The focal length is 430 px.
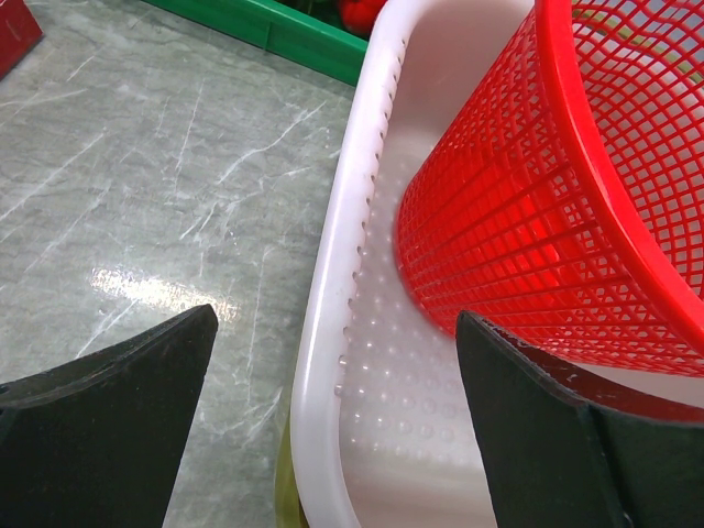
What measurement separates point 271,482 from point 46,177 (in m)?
0.281

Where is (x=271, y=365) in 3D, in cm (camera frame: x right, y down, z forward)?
(-6.2, 7.7, 33.6)

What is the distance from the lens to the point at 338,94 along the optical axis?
16.16 inches

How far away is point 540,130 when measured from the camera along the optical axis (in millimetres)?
159

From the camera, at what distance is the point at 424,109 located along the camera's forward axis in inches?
13.71

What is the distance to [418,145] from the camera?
1.272 ft

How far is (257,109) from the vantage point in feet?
1.250

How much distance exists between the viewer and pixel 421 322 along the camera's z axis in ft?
1.152

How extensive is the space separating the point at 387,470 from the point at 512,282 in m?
0.183

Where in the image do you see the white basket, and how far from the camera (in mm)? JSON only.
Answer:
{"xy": [330, 286], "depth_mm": 177}

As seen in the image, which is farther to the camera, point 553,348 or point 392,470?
point 392,470

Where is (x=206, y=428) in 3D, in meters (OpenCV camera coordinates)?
(-0.105, 0.118, 0.312)

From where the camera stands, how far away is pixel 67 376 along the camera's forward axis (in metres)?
0.085

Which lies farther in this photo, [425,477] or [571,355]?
[425,477]

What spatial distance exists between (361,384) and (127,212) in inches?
8.73

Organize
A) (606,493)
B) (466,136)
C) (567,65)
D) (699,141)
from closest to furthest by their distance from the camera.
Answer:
(606,493)
(567,65)
(466,136)
(699,141)

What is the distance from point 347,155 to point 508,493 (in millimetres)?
146

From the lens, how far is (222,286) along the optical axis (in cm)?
33.8
